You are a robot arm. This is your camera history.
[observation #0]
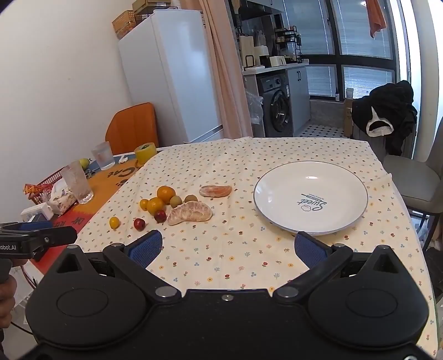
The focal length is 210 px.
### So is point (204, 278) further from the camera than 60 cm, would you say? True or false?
False

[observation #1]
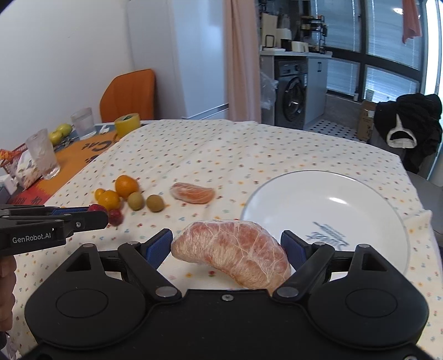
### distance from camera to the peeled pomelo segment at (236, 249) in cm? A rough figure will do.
Roughly 12 cm.

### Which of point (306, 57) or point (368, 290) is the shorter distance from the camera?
Point (368, 290) is closer to the camera.

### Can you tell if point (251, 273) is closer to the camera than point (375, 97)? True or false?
True

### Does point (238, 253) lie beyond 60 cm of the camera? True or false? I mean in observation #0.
False

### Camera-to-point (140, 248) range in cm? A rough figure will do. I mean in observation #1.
It's 10 cm away.

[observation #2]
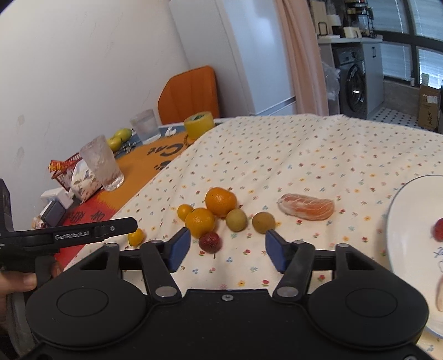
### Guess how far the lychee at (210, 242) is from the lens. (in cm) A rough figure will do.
I'd estimate 23 cm.

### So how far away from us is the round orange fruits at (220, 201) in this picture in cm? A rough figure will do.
26 cm from the camera.

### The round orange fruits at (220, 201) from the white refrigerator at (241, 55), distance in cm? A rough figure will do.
Close to 84 cm.

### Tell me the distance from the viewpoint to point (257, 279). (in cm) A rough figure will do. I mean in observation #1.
That's 11 cm.

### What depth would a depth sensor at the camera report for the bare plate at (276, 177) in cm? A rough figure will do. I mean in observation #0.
Looks like 41 cm.

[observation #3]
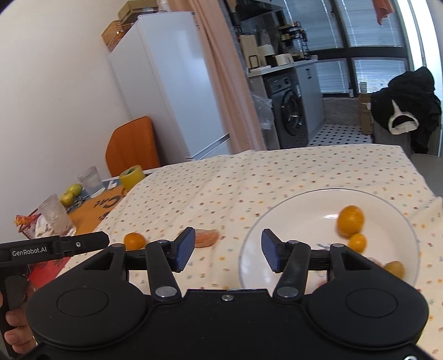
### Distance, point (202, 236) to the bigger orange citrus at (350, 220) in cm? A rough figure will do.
Around 21 cm, point to point.

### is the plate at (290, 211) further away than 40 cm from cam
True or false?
False

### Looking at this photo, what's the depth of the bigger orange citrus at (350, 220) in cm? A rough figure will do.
Close to 22 cm.

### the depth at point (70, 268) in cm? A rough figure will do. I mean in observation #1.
Depth: 6 cm.

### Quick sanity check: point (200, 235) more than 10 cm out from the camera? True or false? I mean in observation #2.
True

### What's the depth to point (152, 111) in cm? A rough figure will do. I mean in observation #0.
The depth is 119 cm.

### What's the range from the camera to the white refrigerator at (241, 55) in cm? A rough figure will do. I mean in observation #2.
The white refrigerator at (241, 55) sits about 83 cm away.

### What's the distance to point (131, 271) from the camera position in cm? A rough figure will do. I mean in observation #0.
Its depth is about 7 cm.

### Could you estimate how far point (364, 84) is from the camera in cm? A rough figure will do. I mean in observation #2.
Close to 149 cm.

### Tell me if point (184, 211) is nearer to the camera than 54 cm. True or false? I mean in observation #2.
True

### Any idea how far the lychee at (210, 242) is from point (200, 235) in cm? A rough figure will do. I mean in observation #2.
2 cm

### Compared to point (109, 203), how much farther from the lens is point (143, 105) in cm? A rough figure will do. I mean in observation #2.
About 77 cm further away.

